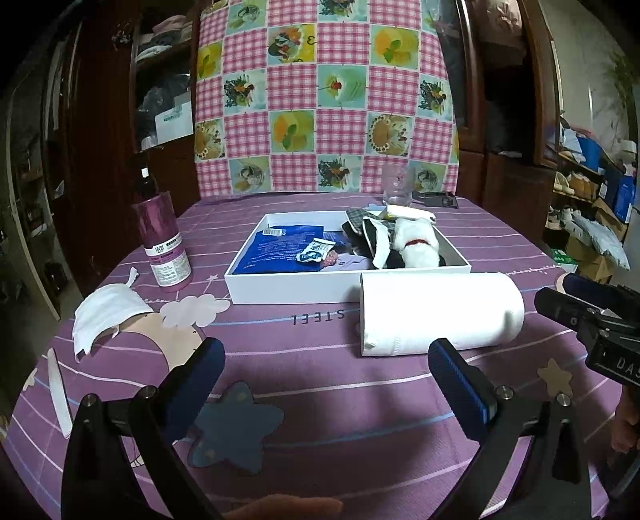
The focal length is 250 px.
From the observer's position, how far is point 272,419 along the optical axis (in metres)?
0.149

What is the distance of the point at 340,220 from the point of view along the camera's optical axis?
1.356 feet

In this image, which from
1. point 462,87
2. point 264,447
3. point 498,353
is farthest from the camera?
point 462,87

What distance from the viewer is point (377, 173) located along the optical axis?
2.069ft

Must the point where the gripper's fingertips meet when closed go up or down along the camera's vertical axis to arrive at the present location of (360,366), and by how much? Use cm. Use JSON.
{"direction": "down", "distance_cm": 4.6}

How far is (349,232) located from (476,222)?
32.0 centimetres

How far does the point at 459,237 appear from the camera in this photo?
39.5 centimetres

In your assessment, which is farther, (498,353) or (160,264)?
(160,264)

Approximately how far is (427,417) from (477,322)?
8.3 centimetres

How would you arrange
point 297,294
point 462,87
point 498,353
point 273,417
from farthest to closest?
point 462,87, point 297,294, point 498,353, point 273,417

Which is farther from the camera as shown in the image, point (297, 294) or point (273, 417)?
point (297, 294)

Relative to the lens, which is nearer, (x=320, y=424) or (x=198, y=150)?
(x=320, y=424)

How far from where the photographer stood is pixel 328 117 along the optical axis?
52.9cm

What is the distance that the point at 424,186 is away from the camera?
0.649 m

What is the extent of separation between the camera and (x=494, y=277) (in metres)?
0.182

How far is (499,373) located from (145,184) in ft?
1.402

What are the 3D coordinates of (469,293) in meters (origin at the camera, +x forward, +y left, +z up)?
(0.172, -0.115, -0.020)

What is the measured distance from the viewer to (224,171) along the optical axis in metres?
0.623

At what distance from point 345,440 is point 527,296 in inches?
11.28

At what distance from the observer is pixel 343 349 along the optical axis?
0.205 metres

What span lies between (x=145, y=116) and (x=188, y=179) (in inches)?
12.87

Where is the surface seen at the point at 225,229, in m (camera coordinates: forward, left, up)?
(0.484, 0.212, 0.083)

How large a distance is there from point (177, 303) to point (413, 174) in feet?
1.722

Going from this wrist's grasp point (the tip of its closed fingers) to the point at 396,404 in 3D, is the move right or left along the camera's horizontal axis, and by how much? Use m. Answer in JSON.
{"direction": "right", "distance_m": 0.052}

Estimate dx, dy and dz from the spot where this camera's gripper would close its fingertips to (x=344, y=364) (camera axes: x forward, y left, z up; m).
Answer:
(0.062, -0.016, -0.045)

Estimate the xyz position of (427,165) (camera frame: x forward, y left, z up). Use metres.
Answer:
(0.605, -0.286, 0.288)

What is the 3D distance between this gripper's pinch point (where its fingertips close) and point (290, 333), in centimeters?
10.4
